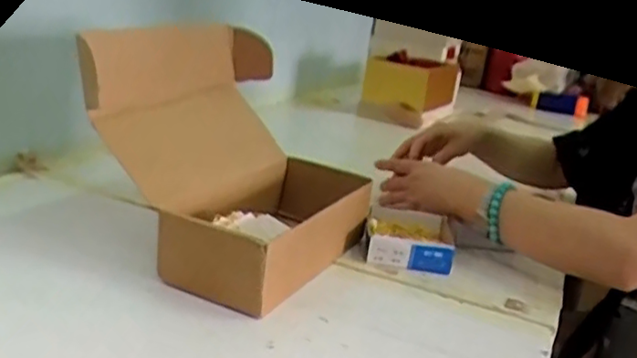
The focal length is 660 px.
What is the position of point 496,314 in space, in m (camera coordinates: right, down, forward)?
(0.183, 0.139, 0.678)

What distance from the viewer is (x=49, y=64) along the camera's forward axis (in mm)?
968

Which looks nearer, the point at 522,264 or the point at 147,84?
the point at 147,84

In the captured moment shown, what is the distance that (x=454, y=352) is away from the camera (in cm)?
58.1

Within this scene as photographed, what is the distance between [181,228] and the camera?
61.8cm

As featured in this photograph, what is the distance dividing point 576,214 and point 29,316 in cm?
54.2

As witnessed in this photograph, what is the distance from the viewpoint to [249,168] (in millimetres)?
795

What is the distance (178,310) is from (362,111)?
118.0 centimetres

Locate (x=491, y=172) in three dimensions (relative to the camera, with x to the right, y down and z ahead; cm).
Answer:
(27.1, -1.1, 103.3)

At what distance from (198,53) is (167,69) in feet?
0.186

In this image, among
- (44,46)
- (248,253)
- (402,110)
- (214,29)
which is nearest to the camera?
(248,253)

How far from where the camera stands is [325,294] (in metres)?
0.652

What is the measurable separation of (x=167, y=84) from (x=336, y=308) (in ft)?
1.003

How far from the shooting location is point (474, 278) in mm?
749

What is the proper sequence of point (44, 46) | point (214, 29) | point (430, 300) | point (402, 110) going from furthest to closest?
point (402, 110), point (44, 46), point (214, 29), point (430, 300)

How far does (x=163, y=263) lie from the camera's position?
643mm

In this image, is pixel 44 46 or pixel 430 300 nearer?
pixel 430 300

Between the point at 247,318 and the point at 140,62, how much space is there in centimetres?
29.0

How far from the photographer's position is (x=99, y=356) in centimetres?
52.5

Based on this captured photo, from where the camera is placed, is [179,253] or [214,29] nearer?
[179,253]

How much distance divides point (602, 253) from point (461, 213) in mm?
190

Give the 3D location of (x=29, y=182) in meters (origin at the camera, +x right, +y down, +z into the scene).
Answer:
(-0.379, 0.004, 0.864)

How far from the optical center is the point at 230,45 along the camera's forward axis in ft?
2.705
